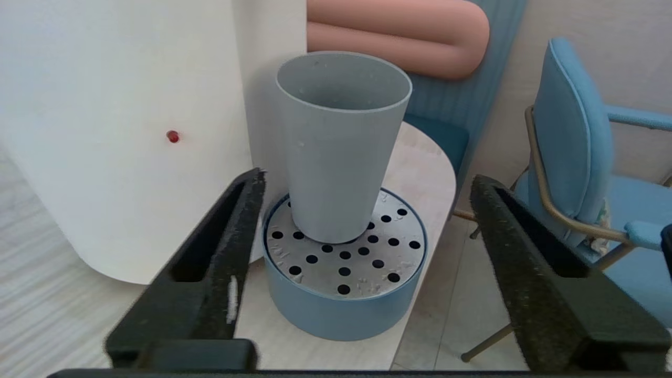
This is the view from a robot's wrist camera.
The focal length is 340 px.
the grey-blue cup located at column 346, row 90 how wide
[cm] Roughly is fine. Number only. 7
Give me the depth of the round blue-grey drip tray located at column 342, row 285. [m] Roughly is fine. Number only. 0.23
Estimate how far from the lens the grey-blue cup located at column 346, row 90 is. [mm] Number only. 240
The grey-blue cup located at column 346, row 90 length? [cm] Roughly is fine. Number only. 13
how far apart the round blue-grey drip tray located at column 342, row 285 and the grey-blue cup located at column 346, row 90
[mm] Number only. 134
